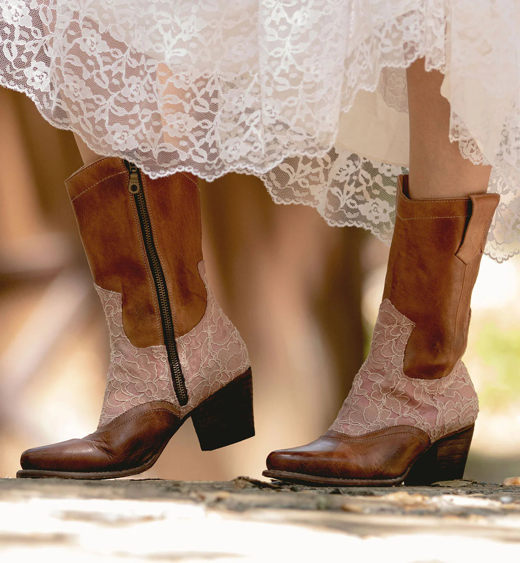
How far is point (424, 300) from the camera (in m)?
3.18
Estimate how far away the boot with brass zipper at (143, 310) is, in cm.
319.5
